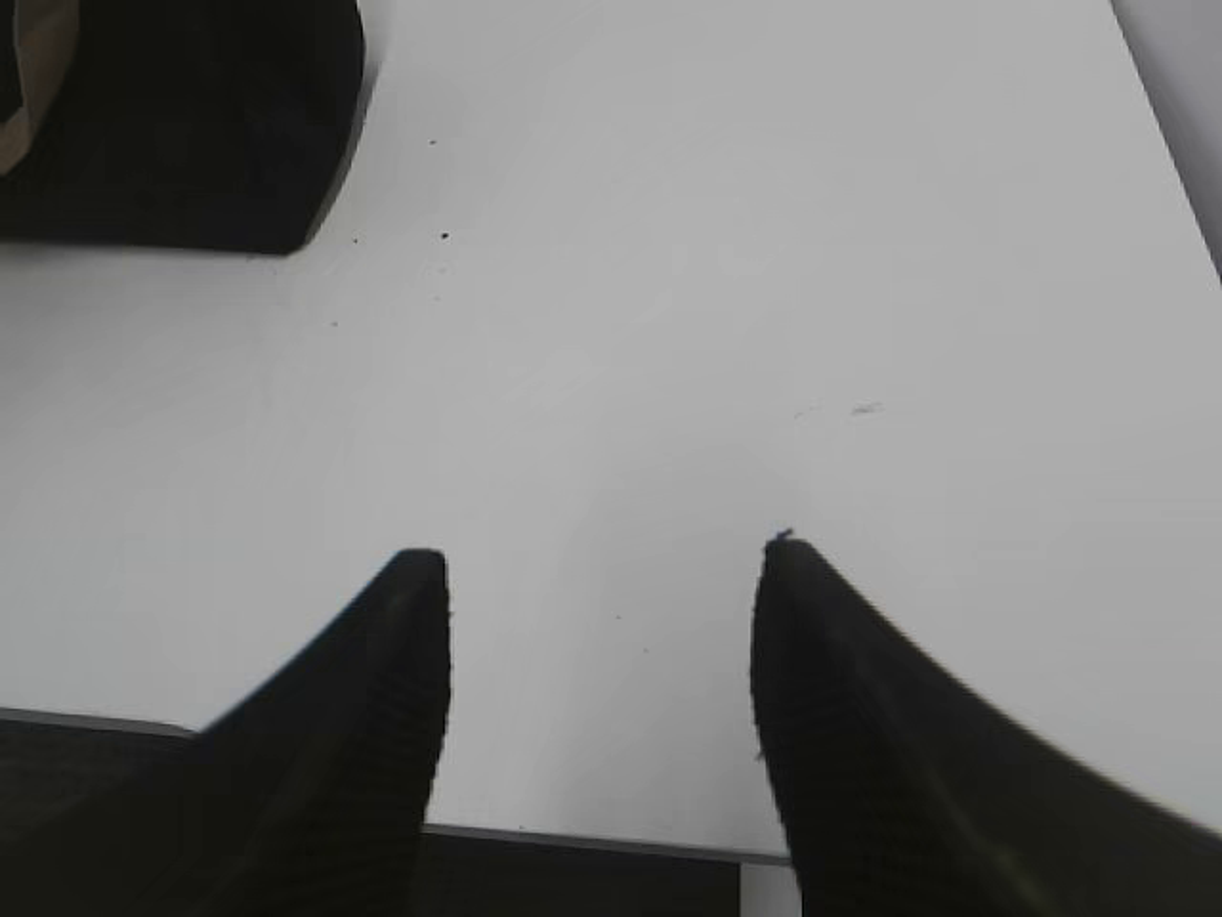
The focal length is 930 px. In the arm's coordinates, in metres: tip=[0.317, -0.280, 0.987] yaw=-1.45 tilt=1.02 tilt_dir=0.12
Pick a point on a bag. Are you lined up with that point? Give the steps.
Bag: at (41, 29)
Spot straight below the gripper: (591, 893)
Gap right in the picture ≈ -0.196 m
Gap up in the picture ≈ 0.260 m
Picture right, in the arm's axes = (cos(yaw), sin(yaw)) = (cos(-1.45), sin(-1.45)) = (0.121, -0.993)
Picture up, in the arm's axes = (-sin(yaw), cos(yaw)) = (0.993, 0.121)
Move = gap right * picture right + gap up * picture up = -0.196 * (0.121, -0.993) + 0.260 * (0.993, 0.121) = (0.234, 0.226) m
New position = tip + move = (0.317, -0.280) + (0.234, 0.226) = (0.551, -0.054) m
Distance to move = sqrt(0.234^2 + 0.226^2) = 0.325 m
Lined up (within 0.02 m)? 0.325 >= 0.02, so no
